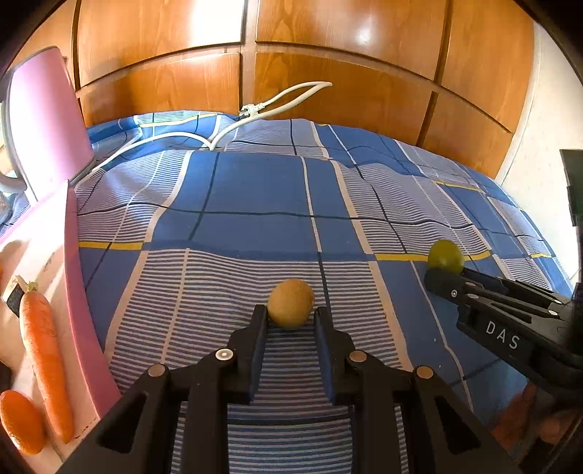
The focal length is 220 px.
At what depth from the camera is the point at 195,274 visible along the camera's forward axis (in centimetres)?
13.6

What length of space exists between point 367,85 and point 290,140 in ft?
0.696

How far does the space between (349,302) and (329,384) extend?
0.072 metres

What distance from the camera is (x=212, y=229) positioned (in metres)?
0.166

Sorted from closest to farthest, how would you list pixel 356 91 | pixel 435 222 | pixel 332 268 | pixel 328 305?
pixel 328 305
pixel 332 268
pixel 435 222
pixel 356 91

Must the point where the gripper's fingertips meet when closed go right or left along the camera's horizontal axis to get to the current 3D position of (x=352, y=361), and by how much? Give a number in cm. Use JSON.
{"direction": "right", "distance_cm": 2.4}

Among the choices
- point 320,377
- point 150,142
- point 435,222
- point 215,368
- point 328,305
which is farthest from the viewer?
point 150,142

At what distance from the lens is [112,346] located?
9.1 centimetres

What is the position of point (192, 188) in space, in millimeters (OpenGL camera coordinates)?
(-95, 65, -201)

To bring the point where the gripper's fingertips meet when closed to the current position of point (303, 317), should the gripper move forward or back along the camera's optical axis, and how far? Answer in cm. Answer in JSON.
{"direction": "back", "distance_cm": 1.9}

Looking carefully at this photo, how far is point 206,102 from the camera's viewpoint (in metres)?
0.320

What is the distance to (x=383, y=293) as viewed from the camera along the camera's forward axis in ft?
0.466

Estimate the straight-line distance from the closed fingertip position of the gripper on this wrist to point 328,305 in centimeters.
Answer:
2.5

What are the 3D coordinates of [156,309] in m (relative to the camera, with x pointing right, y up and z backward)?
(-0.080, -0.033, -0.115)

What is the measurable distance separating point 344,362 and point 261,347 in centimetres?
3.7

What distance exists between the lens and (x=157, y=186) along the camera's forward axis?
0.198 meters

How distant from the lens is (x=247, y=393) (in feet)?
0.208

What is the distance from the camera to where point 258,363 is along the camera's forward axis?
8.2 centimetres

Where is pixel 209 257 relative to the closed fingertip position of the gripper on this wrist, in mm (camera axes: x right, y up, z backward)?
(-54, 32, -17)

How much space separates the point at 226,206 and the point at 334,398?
168 mm

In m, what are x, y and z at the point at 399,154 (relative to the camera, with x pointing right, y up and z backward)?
(0.191, 0.172, -0.325)

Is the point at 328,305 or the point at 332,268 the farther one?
the point at 332,268

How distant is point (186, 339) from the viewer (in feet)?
0.349

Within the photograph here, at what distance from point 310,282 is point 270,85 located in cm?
36.3

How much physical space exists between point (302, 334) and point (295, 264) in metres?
0.052

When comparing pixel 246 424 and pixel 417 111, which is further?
pixel 417 111

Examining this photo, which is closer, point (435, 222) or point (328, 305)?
point (328, 305)
